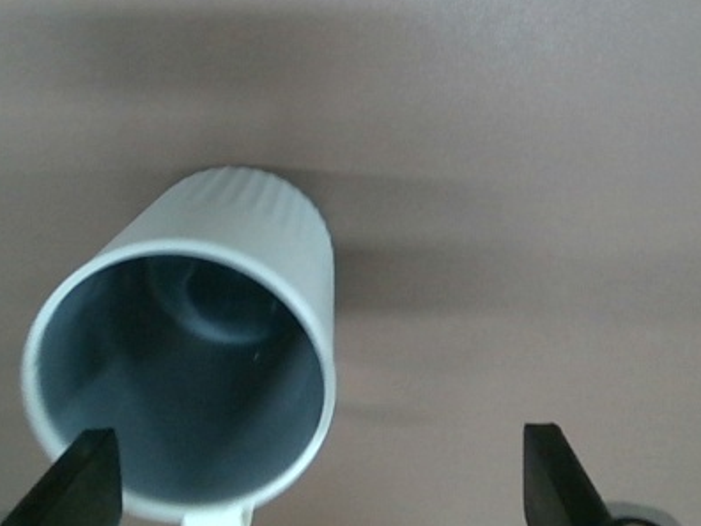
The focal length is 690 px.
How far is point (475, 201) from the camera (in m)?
0.267
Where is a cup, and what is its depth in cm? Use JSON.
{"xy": [183, 340], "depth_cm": 26.2}
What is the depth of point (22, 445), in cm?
29.4
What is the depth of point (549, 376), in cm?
28.6
